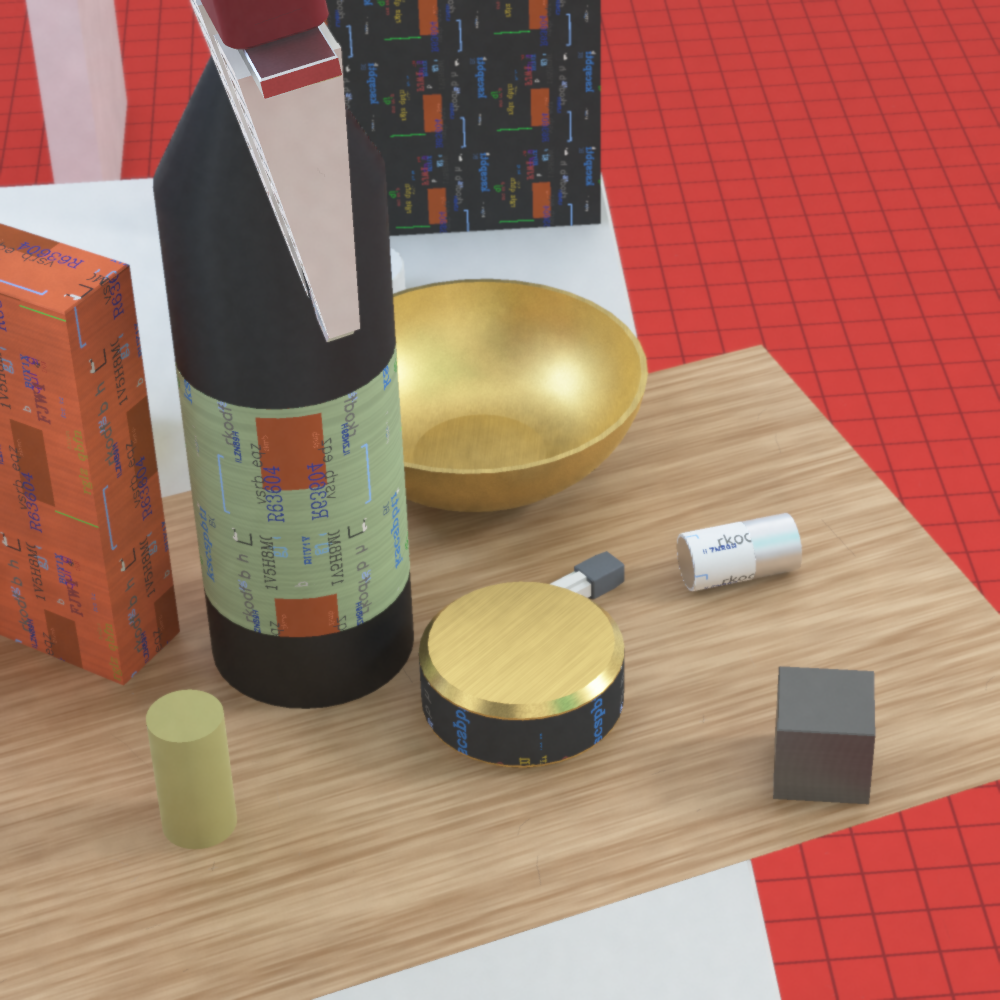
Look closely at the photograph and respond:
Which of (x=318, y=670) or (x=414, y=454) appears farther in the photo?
(x=414, y=454)

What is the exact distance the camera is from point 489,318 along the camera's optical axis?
1212 millimetres

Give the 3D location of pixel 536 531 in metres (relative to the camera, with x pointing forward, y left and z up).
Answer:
(1.132, -0.017, -0.014)

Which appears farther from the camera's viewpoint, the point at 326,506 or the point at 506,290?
the point at 506,290

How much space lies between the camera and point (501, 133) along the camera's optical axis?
4.282 feet

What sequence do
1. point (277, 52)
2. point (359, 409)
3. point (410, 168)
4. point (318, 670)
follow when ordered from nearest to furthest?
point (277, 52) → point (359, 409) → point (318, 670) → point (410, 168)

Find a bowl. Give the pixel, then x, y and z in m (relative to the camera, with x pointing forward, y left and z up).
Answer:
(509,391), at (1.207, -0.005, 0.053)

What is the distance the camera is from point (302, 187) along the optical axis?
0.669m

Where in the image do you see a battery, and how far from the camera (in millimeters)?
[739, 551], 1083 millimeters

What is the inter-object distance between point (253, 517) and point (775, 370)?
34.9cm

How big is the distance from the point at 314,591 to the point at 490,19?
0.392 metres

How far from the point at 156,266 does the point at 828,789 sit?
52.0cm

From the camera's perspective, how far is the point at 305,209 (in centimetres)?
67.5

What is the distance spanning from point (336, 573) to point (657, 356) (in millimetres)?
1565

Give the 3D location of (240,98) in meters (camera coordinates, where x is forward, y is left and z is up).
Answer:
(0.658, 0.069, 0.107)

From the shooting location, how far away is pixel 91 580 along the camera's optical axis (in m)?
1.025

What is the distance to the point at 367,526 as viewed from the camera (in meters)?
0.996

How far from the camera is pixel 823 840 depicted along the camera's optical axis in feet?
6.522

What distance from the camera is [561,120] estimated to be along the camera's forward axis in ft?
4.275
